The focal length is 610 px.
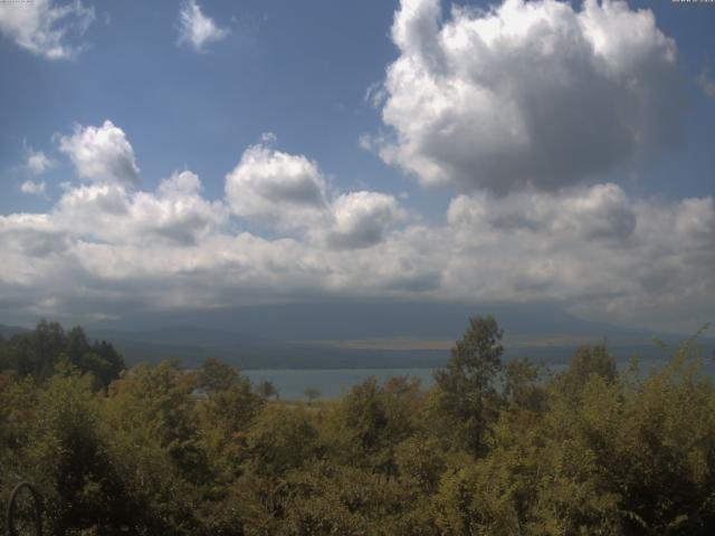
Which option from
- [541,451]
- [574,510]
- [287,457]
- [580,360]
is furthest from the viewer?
[580,360]

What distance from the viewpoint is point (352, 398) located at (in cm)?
2866

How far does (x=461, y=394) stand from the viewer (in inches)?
1426

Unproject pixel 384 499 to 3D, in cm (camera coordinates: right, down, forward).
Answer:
(58, 490, 1283)

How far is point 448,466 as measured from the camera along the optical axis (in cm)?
1316

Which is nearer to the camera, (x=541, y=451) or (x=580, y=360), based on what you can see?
(x=541, y=451)

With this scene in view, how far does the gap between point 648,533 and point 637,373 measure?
3169 millimetres

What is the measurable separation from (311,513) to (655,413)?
22.1ft

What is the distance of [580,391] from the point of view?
585 inches

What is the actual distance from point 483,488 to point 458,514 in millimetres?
690

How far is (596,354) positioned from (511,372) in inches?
460

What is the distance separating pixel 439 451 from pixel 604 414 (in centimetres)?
447

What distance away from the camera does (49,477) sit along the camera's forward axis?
13.3 m

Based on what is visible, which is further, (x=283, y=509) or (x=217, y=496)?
(x=217, y=496)

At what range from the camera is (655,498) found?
10.9m

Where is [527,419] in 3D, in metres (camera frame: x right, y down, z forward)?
(7.41, 6.58, 26.39)

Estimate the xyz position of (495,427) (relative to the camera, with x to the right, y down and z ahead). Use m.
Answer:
(3.30, 3.81, 14.54)

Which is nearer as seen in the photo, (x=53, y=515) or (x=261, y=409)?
(x=53, y=515)

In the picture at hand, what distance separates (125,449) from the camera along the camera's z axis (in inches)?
560

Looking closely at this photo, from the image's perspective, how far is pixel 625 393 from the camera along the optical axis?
12.2m

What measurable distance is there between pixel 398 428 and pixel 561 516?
17.5 metres

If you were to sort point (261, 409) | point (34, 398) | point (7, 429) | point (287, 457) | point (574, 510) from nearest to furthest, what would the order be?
point (574, 510) → point (7, 429) → point (287, 457) → point (34, 398) → point (261, 409)

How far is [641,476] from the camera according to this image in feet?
35.4
